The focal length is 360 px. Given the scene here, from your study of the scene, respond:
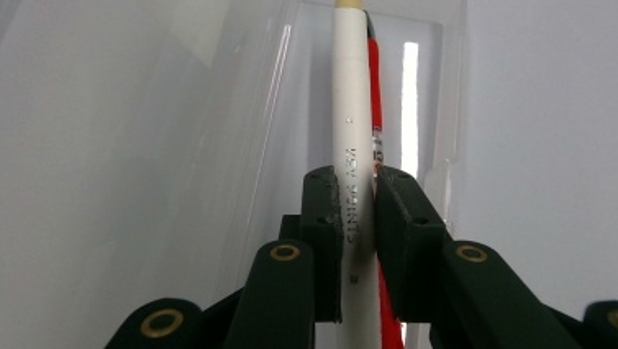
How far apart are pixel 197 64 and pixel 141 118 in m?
0.03

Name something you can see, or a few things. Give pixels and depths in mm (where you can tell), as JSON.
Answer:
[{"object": "red pen", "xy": [374, 90]}, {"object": "white pen", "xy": [349, 99], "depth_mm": 100}]

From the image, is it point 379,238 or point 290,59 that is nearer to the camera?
point 379,238

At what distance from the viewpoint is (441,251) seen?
0.229 feet

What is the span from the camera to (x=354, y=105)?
0.10 metres

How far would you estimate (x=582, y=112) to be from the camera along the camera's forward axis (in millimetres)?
147

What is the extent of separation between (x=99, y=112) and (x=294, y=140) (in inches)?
3.14

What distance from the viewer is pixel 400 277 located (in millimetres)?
73

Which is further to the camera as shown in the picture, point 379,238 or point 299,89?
point 299,89

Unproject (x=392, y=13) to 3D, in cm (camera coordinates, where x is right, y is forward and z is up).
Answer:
(3.8, 15.9, 7.3)

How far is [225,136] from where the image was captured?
144 mm

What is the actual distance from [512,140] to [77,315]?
0.564ft

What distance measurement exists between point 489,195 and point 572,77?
0.07 meters

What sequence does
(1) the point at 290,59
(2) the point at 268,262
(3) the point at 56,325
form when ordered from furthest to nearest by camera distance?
1. (1) the point at 290,59
2. (3) the point at 56,325
3. (2) the point at 268,262

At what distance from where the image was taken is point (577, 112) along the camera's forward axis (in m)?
0.15

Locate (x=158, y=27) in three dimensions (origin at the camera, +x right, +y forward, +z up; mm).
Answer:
(-66, 158, 65)

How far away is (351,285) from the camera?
0.09 meters

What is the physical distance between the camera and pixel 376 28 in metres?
0.16
